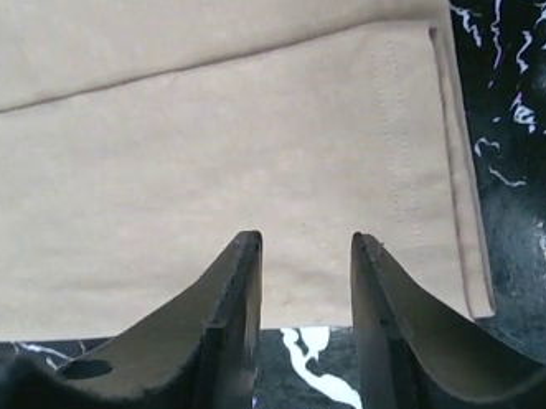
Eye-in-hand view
Query: What's the distance to the surface at (355, 124) from the camera position? [centimetres] Round it. Just the number.
Result: 23
Query: What's the distance to the surface at (330, 117) from the camera position? [centimetres] Round it. Just the number.
Result: 23
Query: What's the distance to the surface at (43, 296) from the camera position? [centimetres] Round it. Just the number.
Result: 31
Query: What's the distance to the surface at (195, 79) from the camera position? [centimetres] Round it. Just the number.
Result: 25
